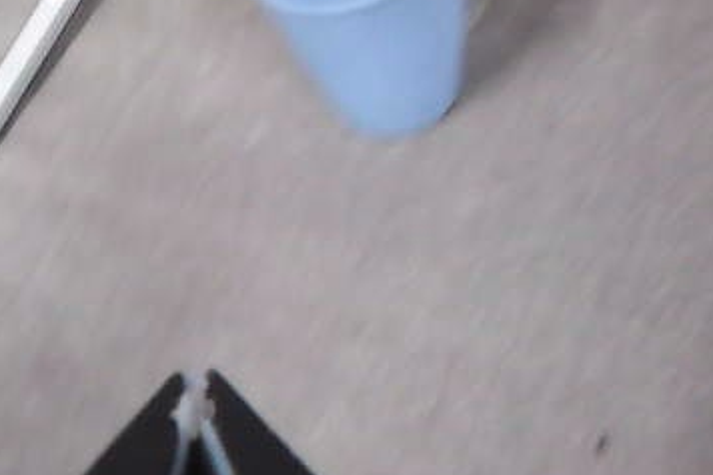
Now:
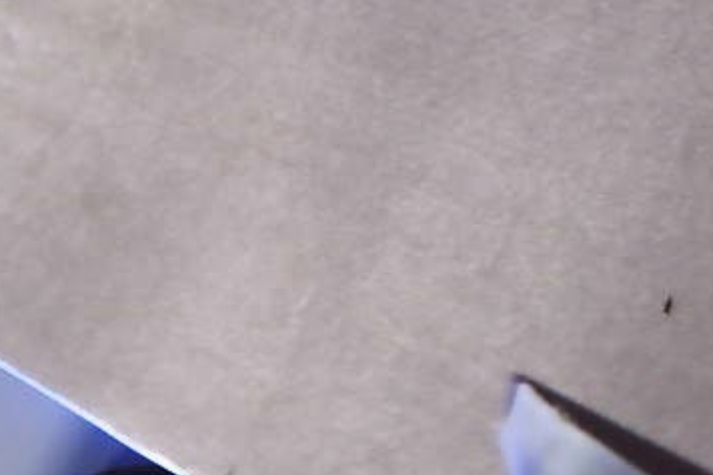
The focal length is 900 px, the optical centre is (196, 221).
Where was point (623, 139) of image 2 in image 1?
[540, 287]
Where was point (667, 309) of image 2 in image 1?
[601, 450]
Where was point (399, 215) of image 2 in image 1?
[340, 370]
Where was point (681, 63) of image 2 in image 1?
[584, 214]
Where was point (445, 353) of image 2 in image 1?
out of view
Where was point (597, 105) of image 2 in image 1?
[513, 256]
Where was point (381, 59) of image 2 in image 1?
[312, 222]
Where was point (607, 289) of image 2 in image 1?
[542, 432]
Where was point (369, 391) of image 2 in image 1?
out of view
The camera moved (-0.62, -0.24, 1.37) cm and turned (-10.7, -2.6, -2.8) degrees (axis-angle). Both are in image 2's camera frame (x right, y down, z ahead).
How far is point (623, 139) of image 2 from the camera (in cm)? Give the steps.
In image 1: (540, 287)
Lens distortion: small
Without the rotation = (540, 287) rotated by (10.7, 2.6, 2.8) degrees = (589, 136)
Disparity in x = 589 − 623 = -34 px
Pixels from centre = 589 − 196 = 393 px
Depth = (focal length × move right − pixels from centre × move ahead) ÷ disparity = (900 × (-0.62) − 393 × 1.37) ÷ (-34) = (-558 − 538.41) ÷ (-34) = -1096.41 ÷ (-34) = 32.2 cm
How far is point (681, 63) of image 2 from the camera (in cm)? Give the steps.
In image 1: (584, 214)
Lens distortion: small
Without the rotation = (584, 214) rotated by (10.7, 2.6, 2.8) degrees = (645, 63)
Disparity in x = 645 − 681 = -36 px
Pixels from centre = 645 − 196 = 449 px
Depth = (focal length × move right − pixels from centre × move ahead) ÷ disparity = (900 × (-0.62) − 449 × 1.37) ÷ (-36) = (-558 − 615.13) ÷ (-36) = -1173.13 ÷ (-36) = 32.6 cm
